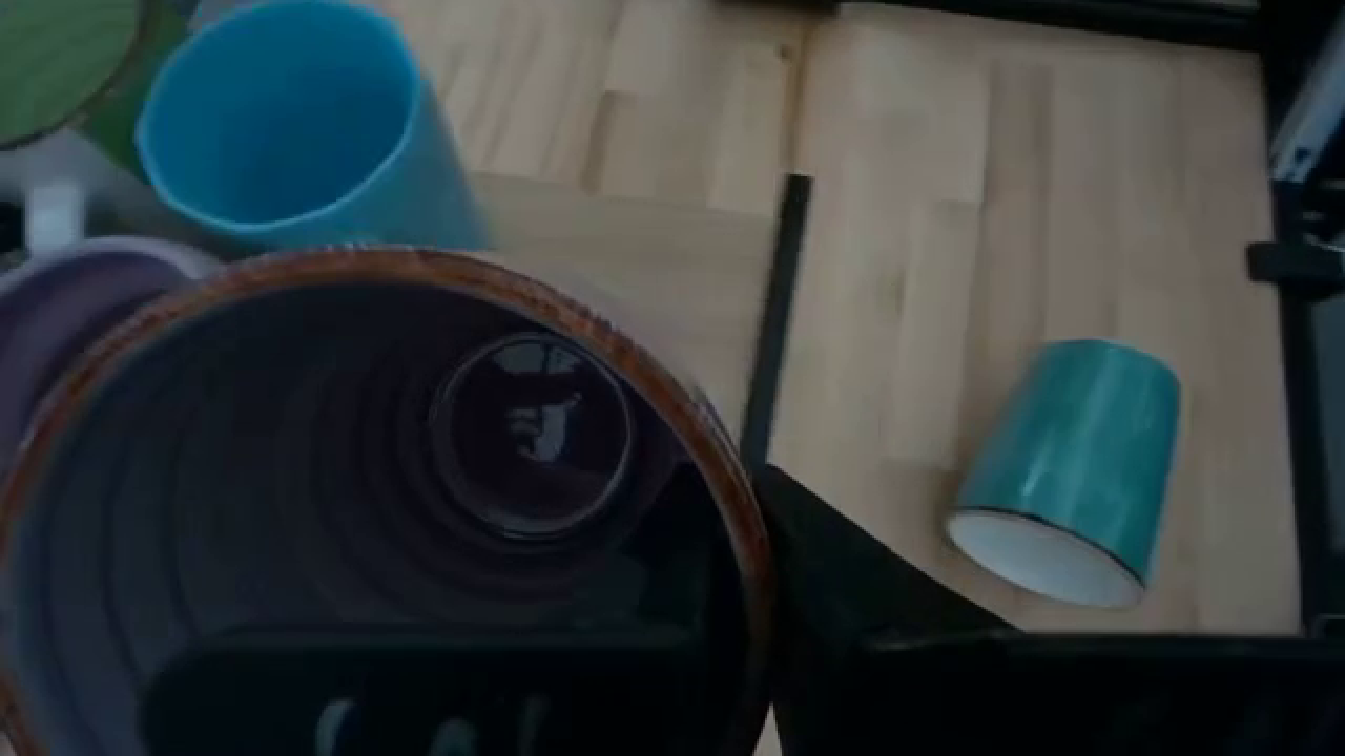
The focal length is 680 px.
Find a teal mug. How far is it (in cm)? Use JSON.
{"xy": [1058, 513], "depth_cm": 31.5}
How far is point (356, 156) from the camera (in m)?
0.260
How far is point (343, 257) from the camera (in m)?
0.079
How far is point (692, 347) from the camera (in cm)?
28.3
